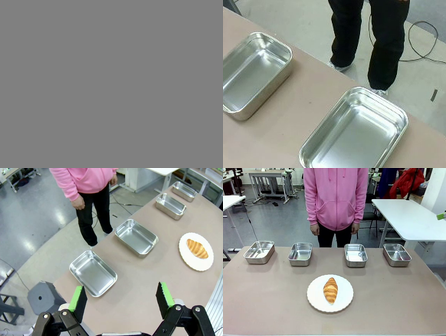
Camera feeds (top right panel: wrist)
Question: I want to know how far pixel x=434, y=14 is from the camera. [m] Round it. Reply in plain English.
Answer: I'd estimate 2.0 metres.

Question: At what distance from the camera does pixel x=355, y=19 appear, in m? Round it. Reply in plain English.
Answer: About 1.3 metres.

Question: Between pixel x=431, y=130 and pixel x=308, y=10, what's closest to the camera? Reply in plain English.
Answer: Pixel x=431, y=130 is closer to the camera.

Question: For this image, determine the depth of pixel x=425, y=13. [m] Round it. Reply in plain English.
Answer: About 2.0 metres from the camera.

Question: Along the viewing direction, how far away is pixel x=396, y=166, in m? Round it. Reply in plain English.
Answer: Around 0.5 metres.

